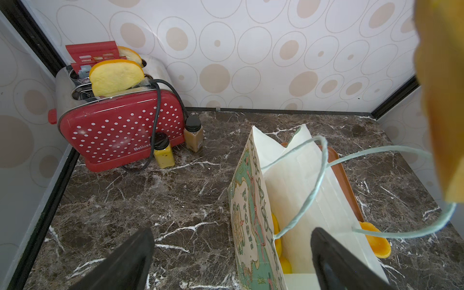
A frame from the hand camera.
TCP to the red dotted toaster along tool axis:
256 mm.
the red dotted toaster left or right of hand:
Left.
